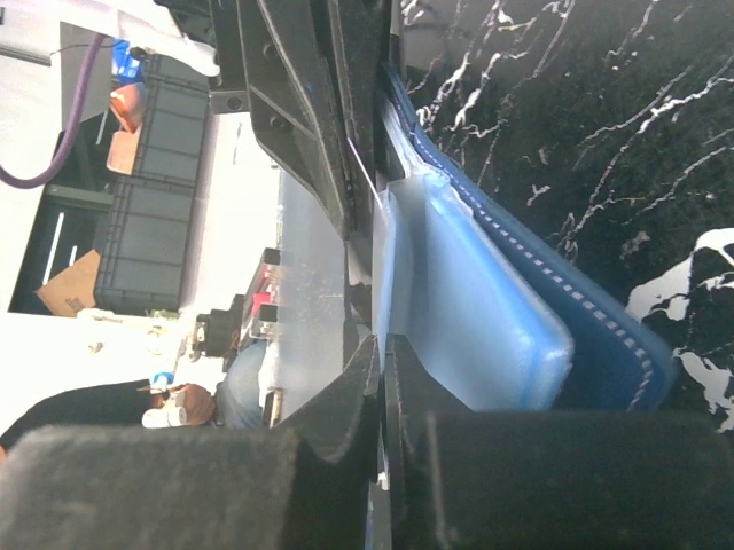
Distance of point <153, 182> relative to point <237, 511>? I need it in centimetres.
265.5 centimetres.
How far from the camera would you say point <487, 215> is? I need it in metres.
0.129 metres.
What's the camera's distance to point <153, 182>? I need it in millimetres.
2439 millimetres.
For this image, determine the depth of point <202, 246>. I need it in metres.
2.379 metres.
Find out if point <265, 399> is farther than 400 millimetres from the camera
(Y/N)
Y.
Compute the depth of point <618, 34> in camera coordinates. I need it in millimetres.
193 millimetres.
